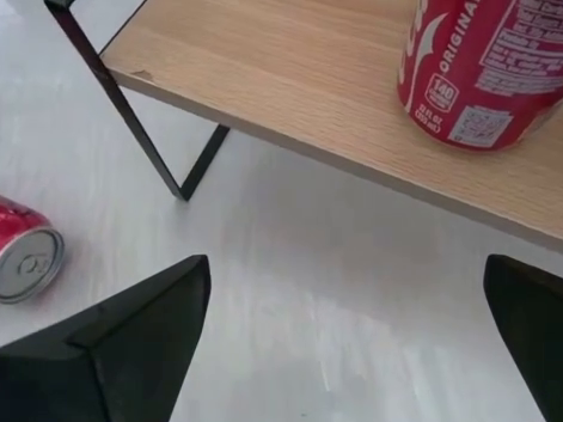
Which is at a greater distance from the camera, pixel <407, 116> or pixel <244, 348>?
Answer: Pixel <244, 348>
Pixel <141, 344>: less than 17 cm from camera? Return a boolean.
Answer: True
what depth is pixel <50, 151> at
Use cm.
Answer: 35 cm
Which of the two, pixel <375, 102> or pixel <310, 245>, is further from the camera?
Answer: Pixel <310, 245>
